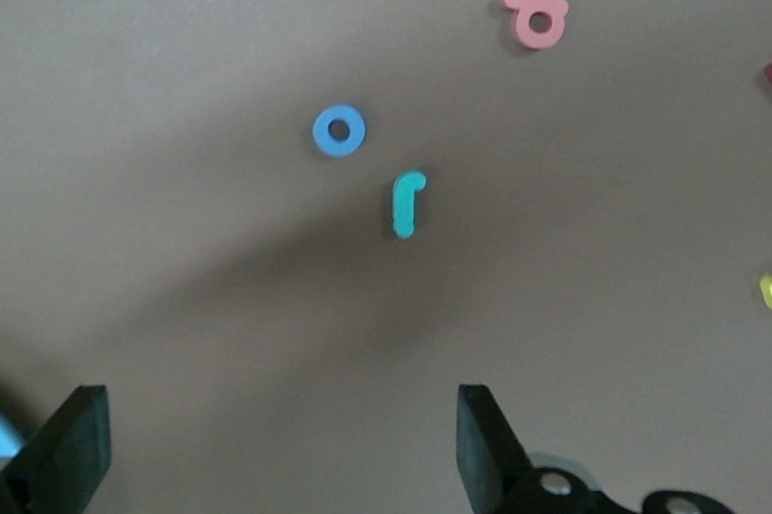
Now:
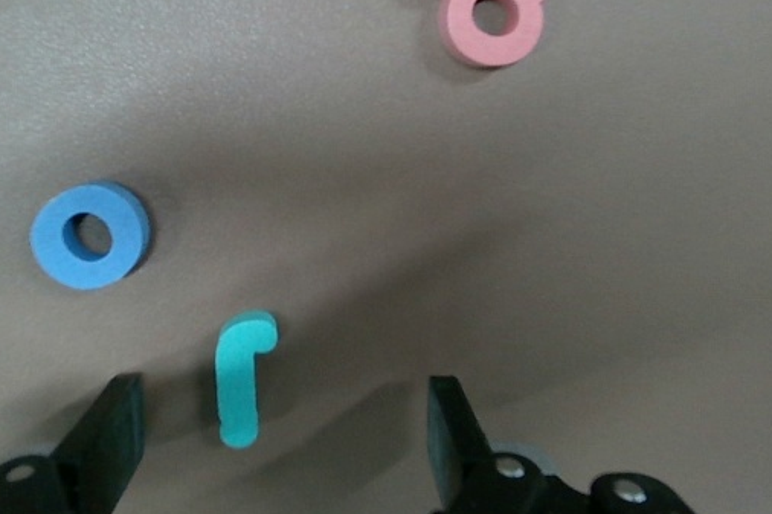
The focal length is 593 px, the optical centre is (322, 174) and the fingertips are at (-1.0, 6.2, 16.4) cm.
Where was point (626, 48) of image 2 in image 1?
[609, 38]
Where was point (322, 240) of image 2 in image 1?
[449, 133]
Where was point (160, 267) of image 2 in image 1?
[371, 146]
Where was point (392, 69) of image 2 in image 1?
[486, 49]
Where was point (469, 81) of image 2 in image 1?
[525, 55]
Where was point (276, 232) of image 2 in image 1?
[426, 129]
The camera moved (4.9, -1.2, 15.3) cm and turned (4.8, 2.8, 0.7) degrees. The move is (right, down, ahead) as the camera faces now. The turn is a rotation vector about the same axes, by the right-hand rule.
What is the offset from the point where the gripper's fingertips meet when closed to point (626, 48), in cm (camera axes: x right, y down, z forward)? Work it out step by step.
Same point in image 1: (609, 38)
Lens distortion: small
Without the rotation = (609, 38) rotated by (-4.8, -2.8, -0.7) degrees = (569, 89)
Disparity in x = 569 - 626 = -57 px
Pixels from centre = 569 - 322 = 247 px
Depth = (focal length * move right - pixels from centre * move ahead) / disparity = (593 * 4.9 - 247 * 15.3) / (-57) = (2905.7 - 3779.1) / (-57) = -873.4 / (-57) = 15.3 cm
Right of the camera = (x - centre x) * depth / focal length = (626 - 322) * 15.3 / 593 = 7.8 cm
Down from the camera = (y - centre y) * depth / focal length = (48 - 174) * 15.3 / 593 = -3.3 cm
Offset = (right, down, depth) - fingertips = (7.8, -3.3, 15.3) - (-1.0, 6.2, 16.4) = (8.8, -9.5, -1.1) cm
If I closed now, would that point be between the fingertips? no
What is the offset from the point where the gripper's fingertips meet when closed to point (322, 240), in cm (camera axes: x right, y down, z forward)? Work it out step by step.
Same point in image 1: (449, 133)
Lens distortion: small
Without the rotation = (449, 133) rotated by (-4.8, -2.8, -0.7) degrees = (419, 182)
Disparity in x = 419 - 322 = 97 px
Pixels from centre = 419 - 322 = 97 px
Depth = (focal length * move right - pixels from centre * move ahead) / disparity = (593 * 4.9 - 97 * 15.3) / 97 = (2905.7 - 1484.1) / 97 = 1421.6 / 97 = 14.7 cm
Right of the camera = (x - centre x) * depth / focal length = (322 - 322) * 14.7 / 593 = 0.0 cm
Down from the camera = (y - centre y) * depth / focal length = (240 - 174) * 14.7 / 593 = 1.6 cm
Offset = (right, down, depth) - fingertips = (0.0, 1.6, 14.7) - (-1.0, 6.2, 16.4) = (1.0, -4.6, -1.7) cm
If I closed now, would that point be between the fingertips? no
